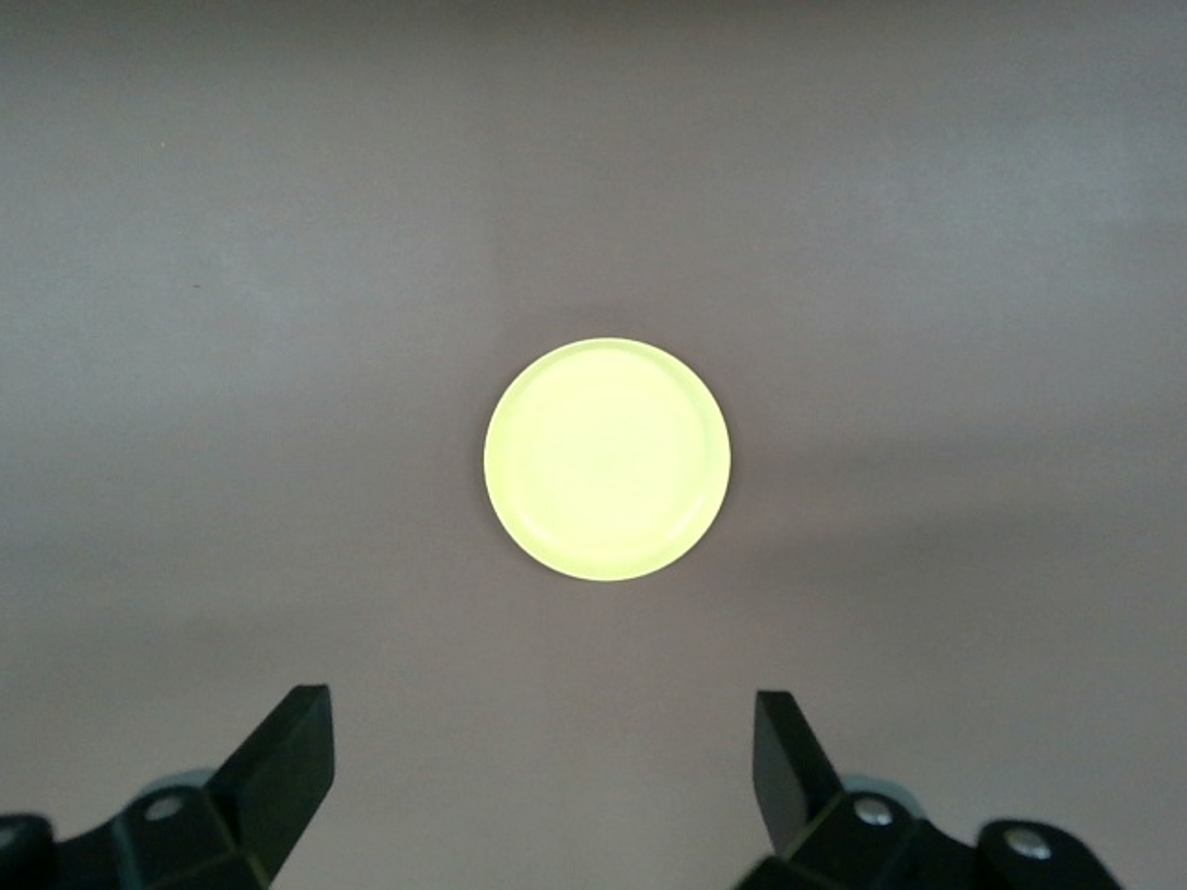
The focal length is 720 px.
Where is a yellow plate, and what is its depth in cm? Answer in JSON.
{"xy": [607, 440], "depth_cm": 54.6}
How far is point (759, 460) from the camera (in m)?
0.557
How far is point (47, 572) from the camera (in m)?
0.556
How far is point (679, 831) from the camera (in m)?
0.596
